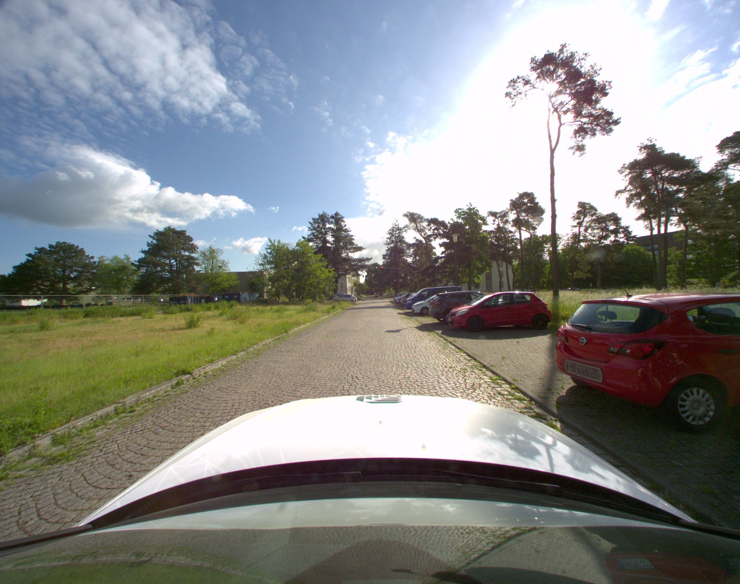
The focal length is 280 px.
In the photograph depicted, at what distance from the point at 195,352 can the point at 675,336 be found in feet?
29.5

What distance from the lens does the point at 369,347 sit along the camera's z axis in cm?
791

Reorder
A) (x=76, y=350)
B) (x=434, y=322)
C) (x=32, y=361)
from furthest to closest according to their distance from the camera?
(x=434, y=322) > (x=76, y=350) > (x=32, y=361)

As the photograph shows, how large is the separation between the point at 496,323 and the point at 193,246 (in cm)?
8489

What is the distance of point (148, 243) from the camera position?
6180cm

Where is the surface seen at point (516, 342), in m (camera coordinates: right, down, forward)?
(4.22, 1.53, 8.30)

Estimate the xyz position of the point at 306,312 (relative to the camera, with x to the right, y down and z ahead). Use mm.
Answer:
(-5062, 1626, 20486)

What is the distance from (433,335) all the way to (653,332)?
7.25 m

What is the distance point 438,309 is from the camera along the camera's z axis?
43.8 ft

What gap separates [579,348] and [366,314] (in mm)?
17253

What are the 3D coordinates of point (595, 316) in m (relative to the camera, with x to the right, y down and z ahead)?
(3.51, 0.41, 4.40)

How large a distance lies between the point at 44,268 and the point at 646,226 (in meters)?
119

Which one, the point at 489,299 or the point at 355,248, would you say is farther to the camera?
the point at 355,248

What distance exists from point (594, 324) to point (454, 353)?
3.78 m

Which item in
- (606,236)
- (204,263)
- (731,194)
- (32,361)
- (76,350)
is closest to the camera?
(32,361)

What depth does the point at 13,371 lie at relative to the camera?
5775mm

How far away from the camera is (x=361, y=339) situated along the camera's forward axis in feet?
30.4

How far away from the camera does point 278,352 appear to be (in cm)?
771

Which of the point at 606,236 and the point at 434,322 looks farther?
the point at 606,236

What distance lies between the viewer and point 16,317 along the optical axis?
17.7 meters

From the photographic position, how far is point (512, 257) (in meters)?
73.7

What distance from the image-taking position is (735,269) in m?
71.8

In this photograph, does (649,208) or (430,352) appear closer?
(430,352)
